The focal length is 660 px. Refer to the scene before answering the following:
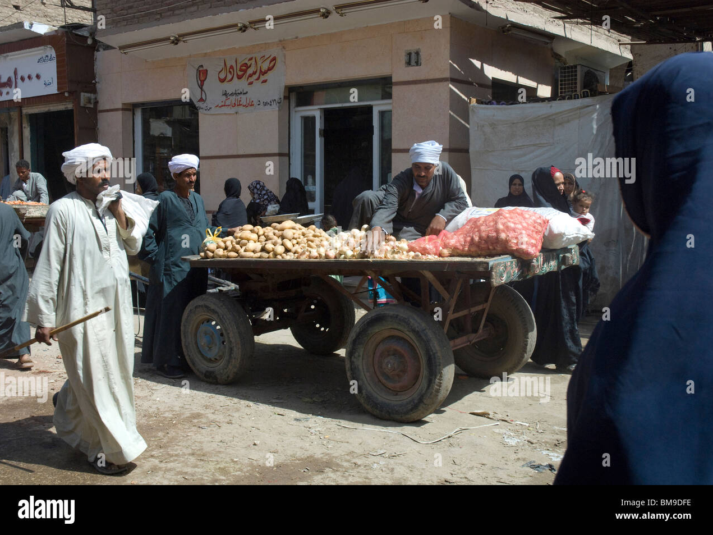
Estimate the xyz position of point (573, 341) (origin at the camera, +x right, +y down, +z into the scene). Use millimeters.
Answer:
(1946, 659, 5943)

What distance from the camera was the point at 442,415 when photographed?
15.7ft

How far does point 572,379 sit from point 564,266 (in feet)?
13.2

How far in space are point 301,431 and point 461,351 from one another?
6.05 feet

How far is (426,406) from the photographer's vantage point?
443 centimetres

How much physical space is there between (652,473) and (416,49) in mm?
8240

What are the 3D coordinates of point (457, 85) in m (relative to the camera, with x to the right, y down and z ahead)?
(1.33, -2.40, 8.74)

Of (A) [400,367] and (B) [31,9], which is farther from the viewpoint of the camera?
(B) [31,9]

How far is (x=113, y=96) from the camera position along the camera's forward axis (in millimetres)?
12510

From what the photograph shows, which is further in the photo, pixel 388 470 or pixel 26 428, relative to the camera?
pixel 26 428

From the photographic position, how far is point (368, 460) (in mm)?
3987

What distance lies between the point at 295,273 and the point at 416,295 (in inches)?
38.9

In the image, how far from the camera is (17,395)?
17.8 ft

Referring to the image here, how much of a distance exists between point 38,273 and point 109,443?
105cm

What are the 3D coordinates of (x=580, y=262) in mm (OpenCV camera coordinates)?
(2055, -46, 6073)

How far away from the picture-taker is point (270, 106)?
10379 mm

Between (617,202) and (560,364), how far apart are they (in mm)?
2851

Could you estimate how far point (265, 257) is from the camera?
533 centimetres

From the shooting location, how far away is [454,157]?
8770mm

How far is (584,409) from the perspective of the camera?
1.31 metres
